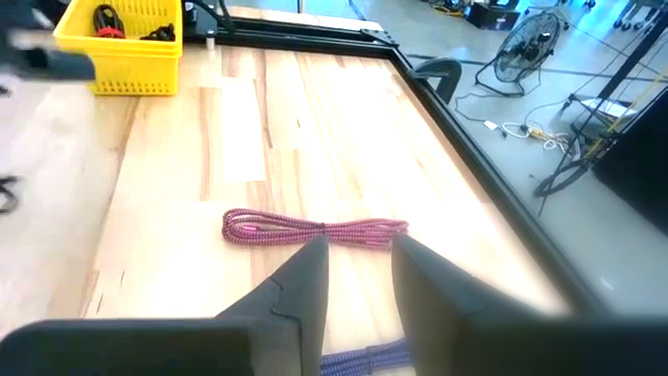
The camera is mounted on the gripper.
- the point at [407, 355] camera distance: 237 millimeters
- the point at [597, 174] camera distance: 2102 millimeters
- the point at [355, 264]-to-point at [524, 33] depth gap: 2291 millimeters
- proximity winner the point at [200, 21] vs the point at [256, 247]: The point at [256, 247]
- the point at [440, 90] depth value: 583 millimeters
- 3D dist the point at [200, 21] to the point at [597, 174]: 2457 millimeters
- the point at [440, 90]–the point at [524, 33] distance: 2595 millimeters
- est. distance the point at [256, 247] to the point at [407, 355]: 144 millimeters
